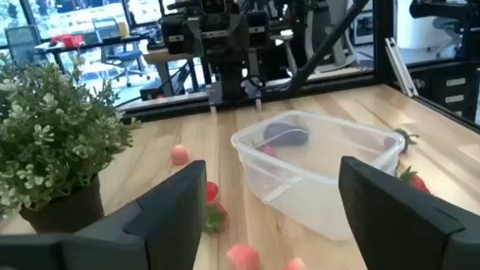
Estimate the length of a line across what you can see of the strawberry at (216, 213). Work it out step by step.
Real size ≈ 3.1 cm
Edge pixels: (214, 232), (218, 203)
Apparent size = sqrt((218 - 214)^2 + (232 - 203)^2) = 29 px
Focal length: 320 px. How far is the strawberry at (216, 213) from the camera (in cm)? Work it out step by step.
Distance = focal length * real size / apparent size = 320 * 3.1 / 29 = 34.2 cm
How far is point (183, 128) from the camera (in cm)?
67.7
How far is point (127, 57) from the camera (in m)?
3.466
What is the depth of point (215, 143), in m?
0.585
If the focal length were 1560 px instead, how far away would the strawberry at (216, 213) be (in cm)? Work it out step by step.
Distance = focal length * real size / apparent size = 1560 * 3.1 / 29 = 166.8 cm
